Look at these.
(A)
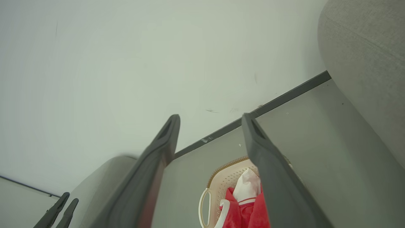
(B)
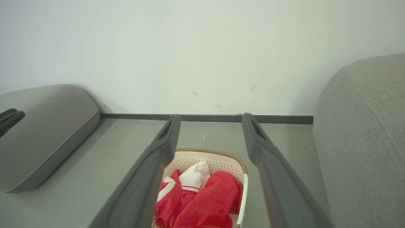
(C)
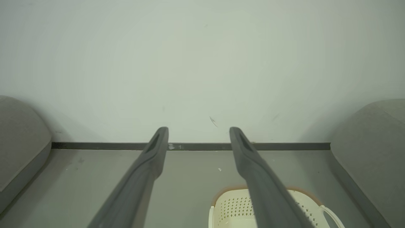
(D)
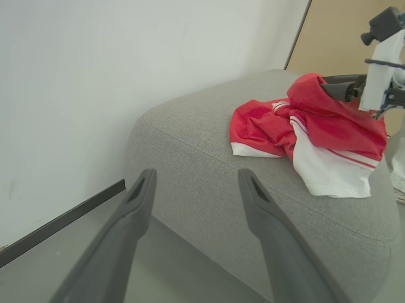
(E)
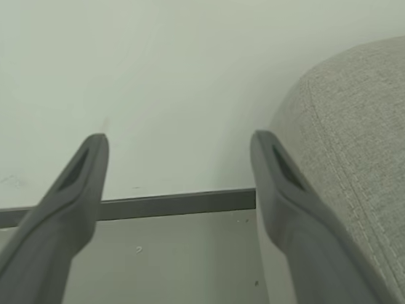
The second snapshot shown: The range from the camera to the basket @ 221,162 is 0.494 metres.
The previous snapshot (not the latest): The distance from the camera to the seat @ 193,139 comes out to 0.383 metres.
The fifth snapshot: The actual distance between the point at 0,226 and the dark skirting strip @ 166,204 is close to 0.304 metres.
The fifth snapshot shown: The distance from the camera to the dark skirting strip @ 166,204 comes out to 0.592 metres.
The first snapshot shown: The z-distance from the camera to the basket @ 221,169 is 0.528 metres.
